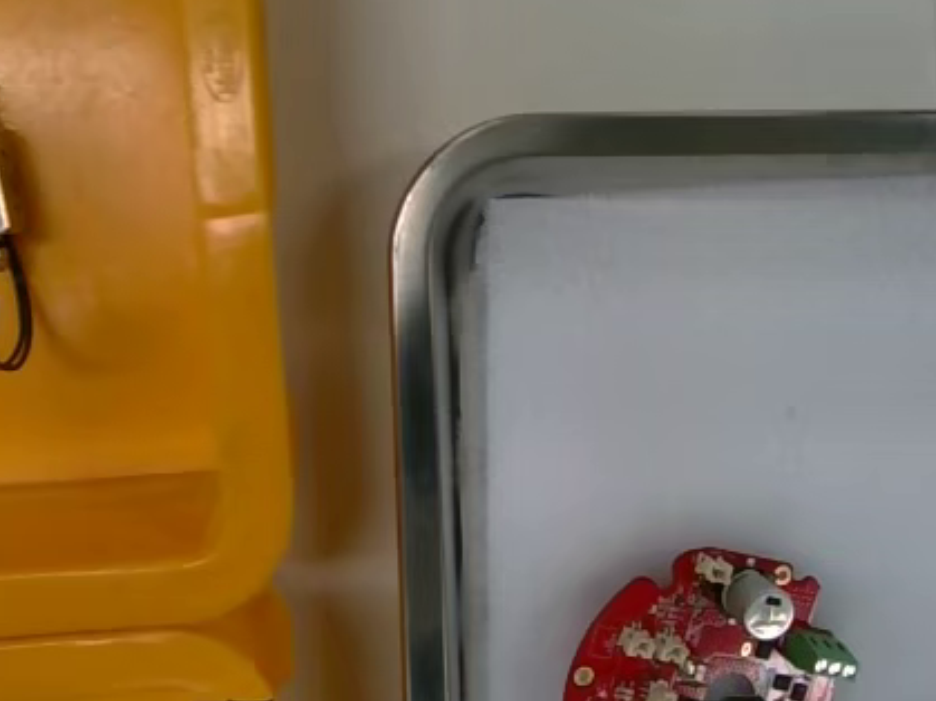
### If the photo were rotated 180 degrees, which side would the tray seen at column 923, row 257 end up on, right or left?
left

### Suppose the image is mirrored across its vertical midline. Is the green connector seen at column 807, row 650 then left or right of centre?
left

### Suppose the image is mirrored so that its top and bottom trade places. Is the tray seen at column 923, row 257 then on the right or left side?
right

